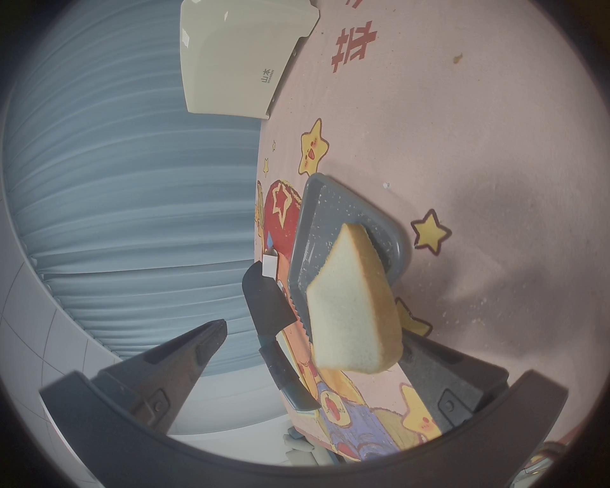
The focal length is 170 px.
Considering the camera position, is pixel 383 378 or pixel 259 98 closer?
pixel 383 378

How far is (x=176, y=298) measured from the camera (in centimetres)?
109.5

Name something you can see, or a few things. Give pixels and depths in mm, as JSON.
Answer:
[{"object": "slice", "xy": [352, 304], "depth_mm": 80}]

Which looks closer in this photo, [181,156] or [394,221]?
[394,221]

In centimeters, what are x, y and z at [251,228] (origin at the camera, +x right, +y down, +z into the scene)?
(-35.2, -9.9, 104.6)

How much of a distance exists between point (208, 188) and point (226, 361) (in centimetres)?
280.6

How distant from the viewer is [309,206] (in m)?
0.143

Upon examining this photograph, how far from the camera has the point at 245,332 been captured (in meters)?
1.839

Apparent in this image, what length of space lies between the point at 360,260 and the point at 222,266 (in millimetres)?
1205

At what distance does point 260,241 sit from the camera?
0.441 meters

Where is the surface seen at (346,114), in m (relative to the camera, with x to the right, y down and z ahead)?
(0.031, -0.096, 0.101)

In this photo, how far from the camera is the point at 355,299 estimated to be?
3.06 inches

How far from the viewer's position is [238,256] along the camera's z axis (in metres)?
1.111

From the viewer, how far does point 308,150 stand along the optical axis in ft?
0.514

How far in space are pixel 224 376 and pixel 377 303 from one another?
3962 millimetres

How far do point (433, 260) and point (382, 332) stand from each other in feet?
0.133

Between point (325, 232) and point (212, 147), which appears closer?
point (325, 232)

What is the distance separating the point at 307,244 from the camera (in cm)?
16.5
